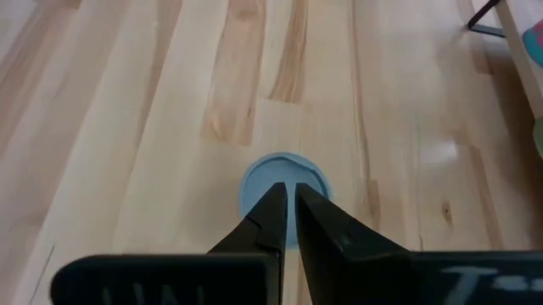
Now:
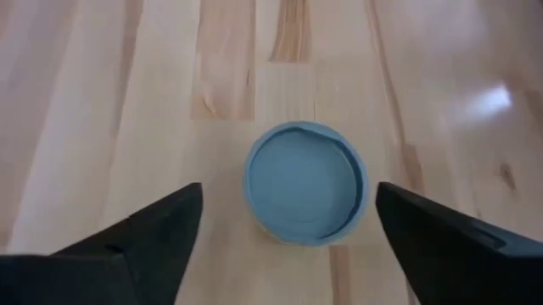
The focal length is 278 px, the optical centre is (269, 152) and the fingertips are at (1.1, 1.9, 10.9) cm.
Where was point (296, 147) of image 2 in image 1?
[282, 172]
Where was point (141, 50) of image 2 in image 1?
[165, 78]
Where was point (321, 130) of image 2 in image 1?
[302, 161]
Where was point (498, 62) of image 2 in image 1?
[451, 120]
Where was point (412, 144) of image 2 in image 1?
[375, 180]
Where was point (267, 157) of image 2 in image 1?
[259, 177]
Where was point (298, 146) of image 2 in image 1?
[283, 172]
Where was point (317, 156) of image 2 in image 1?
[297, 181]
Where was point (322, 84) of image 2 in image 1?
[309, 123]
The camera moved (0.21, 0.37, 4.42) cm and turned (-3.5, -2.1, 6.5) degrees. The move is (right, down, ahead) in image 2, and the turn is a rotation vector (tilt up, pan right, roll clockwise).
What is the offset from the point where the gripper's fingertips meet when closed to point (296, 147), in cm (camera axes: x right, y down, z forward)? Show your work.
Match in image 1: (282, 172)
Lens distortion: small
With the camera's turn undone = (282, 172) rotated by (3.5, 2.1, -6.5) degrees = (293, 153)
Shift in y = 153 - 147 = 6 px, too small to triangulate
Depth ~ 15.1 cm
Right of the camera = (x - centre x) * depth / focal length = (296 - 269) * 15.1 / 278 = 1.5 cm
Down from the camera = (y - centre y) * depth / focal length = (147 - 152) * 15.1 / 278 = -0.3 cm
From the fingertips = (right, down, depth) - fingertips = (1.5, -0.3, 15.1) - (1.1, 1.9, 10.9) = (0.4, -2.2, 4.2) cm
Between the fingers? no
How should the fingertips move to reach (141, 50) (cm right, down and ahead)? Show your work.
Match in image 1: (165, 78)
Lens distortion: small
With the camera's turn undone = (165, 78) rotated by (3.5, 2.1, -6.5) degrees = (166, 72)
Shift in x = 166 - 141 = 25 px
Pixels from centre = 166 - 269 = -103 px
Depth = (focal length * move right - pixels from centre * move ahead) / shift = (278 * 0.21 - (-103) * 4.42) / 25 = (58.38 - (-455.26)) / 25 = 513.64 / 25 = 20.5 cm
Right of the camera = (x - centre x) * depth / focal length = (141 - 269) * 20.5 / 278 = -9.4 cm
Down from the camera = (y - centre y) * depth / focal length = (50 - 152) * 20.5 / 278 = -7.5 cm
From the fingertips = (right, down, depth) - fingertips = (-9.4, -7.5, 20.5) - (1.1, 1.9, 10.9) = (-10.5, -9.4, 9.6) cm
Between the fingers? no
